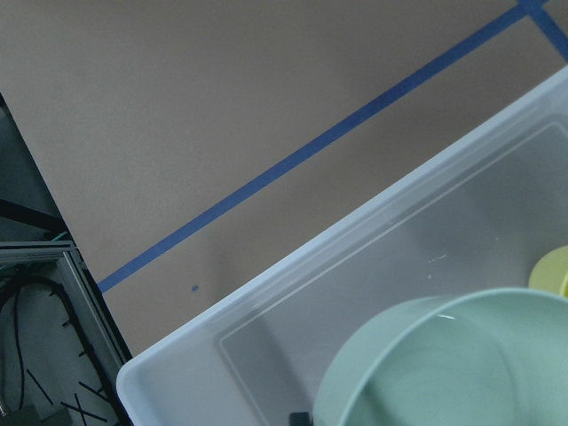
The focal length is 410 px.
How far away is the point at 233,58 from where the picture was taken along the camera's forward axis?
33.0cm

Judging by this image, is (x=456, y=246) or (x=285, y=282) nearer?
(x=456, y=246)

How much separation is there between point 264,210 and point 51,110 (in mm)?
220

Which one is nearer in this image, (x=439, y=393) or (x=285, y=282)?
(x=439, y=393)

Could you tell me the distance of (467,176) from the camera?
283 millimetres

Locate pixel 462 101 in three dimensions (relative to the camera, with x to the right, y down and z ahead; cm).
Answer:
(12.4, -7.9, 28.7)

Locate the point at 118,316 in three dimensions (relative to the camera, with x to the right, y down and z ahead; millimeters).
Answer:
(-139, 85, 346)

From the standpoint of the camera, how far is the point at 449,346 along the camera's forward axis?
19.8 cm

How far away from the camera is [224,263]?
1.066ft

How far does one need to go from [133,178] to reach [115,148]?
0.032 m

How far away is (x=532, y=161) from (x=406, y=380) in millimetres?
174

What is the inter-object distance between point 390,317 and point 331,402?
0.161 ft

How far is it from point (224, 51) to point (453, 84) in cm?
17.8

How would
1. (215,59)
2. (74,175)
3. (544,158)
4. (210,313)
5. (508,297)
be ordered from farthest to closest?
(74,175), (215,59), (544,158), (210,313), (508,297)

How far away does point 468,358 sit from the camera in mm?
198

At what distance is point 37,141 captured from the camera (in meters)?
0.373

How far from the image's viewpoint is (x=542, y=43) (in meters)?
0.276

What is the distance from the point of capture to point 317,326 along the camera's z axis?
0.999ft

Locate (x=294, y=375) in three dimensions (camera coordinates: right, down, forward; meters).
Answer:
(0.007, 0.119, 0.307)

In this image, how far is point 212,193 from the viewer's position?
330mm

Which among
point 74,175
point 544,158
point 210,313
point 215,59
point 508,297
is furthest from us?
point 74,175

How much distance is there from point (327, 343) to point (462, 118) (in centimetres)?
18.6

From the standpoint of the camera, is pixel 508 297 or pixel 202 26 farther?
pixel 202 26
